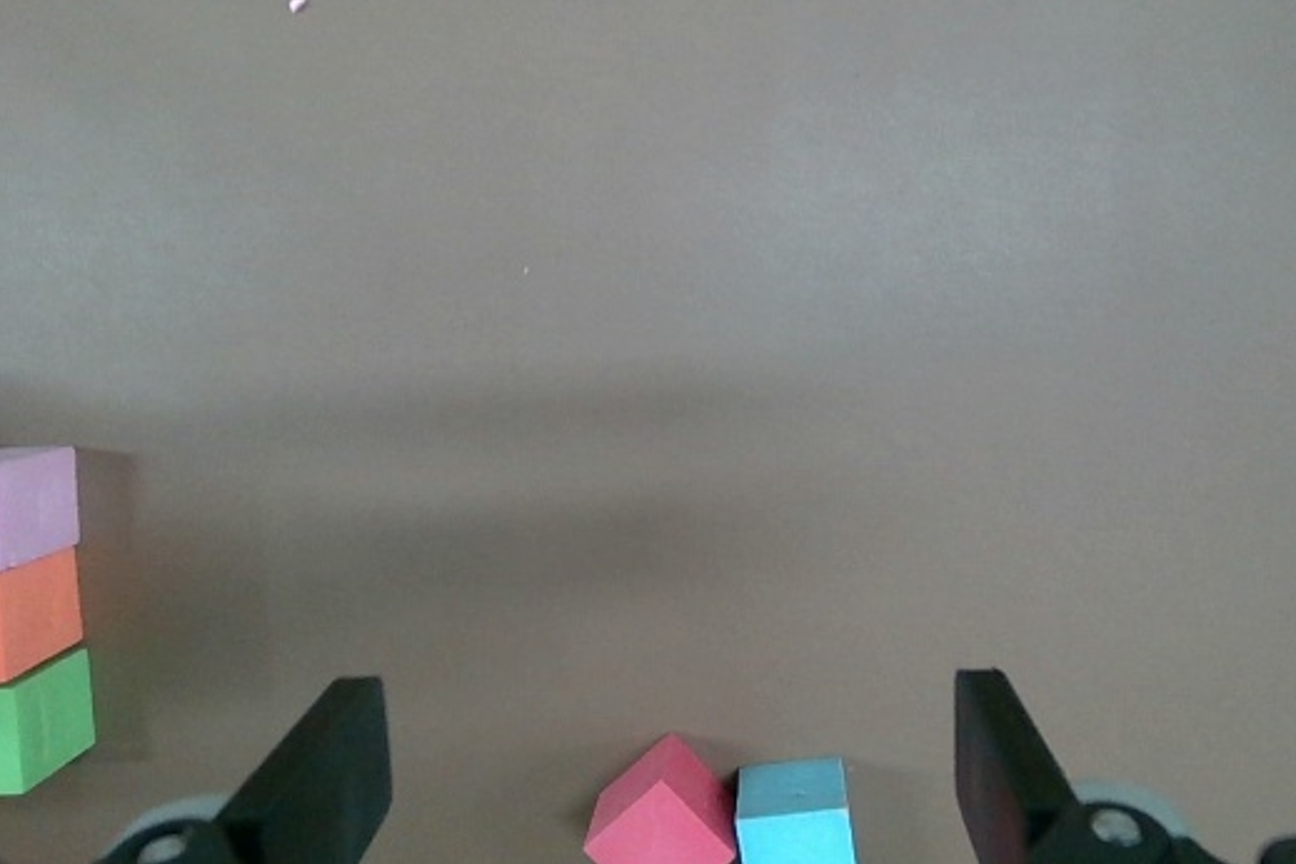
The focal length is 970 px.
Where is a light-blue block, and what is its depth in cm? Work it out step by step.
Location: (795, 827)
Edges: (739, 848), (850, 832)
Size in pixels = √((850 − 739)² + (848 − 832)²) = 112 px
Actual size ≈ 6.1 cm
Distance from the camera = focal length × actual size / size in pixels = 970 × 6.1 / 112 = 52.8 cm
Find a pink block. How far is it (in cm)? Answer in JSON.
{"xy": [662, 835], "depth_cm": 51.8}
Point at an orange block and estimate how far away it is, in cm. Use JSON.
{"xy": [1, 623], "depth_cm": 51.8}
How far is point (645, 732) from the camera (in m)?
0.571
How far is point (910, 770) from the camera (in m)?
0.567
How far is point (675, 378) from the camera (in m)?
0.559
